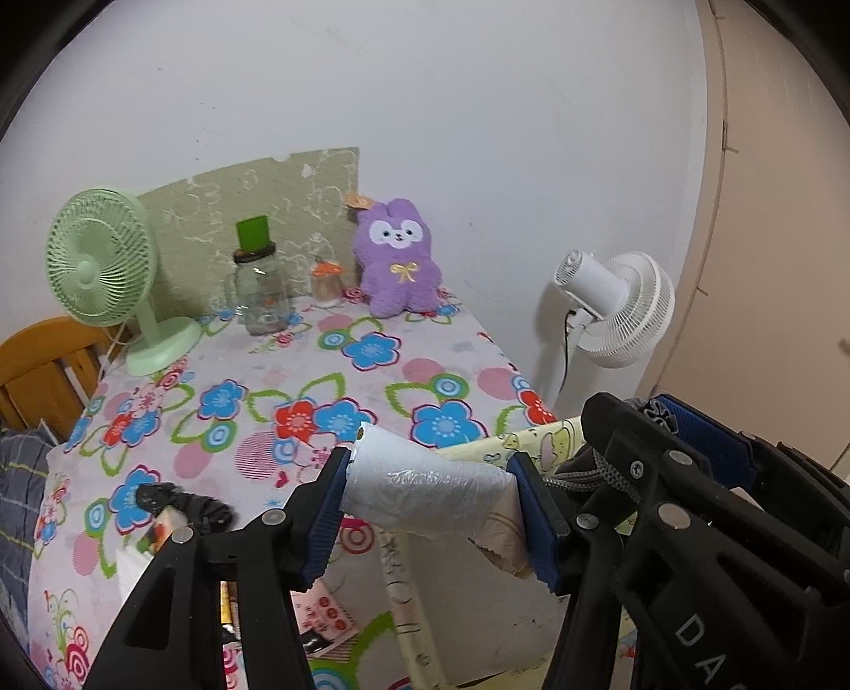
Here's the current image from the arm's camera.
<question>depth of the green lid at (252, 231)
Answer in centimetres. Tell me briefly.</question>
<answer>39.6 cm, roughly.</answer>
<question>The purple plush rabbit at (391, 243): how wide (centimetres)? Tell me briefly.</question>
<answer>That'd be about 11.6 cm.</answer>
<question>How far into the scene is the white plastic-wrapped roll at (399, 487), counting from the camera (centimetres)? Tell me briefly.</question>
<answer>Around 9.5 cm.</answer>
<question>In three-dimensional space, how far apart are the white plastic-wrapped roll at (399, 487) and the green lid at (252, 231) (centimetres)? Tell me briefly.</question>
<answer>roughly 45.8 cm</answer>
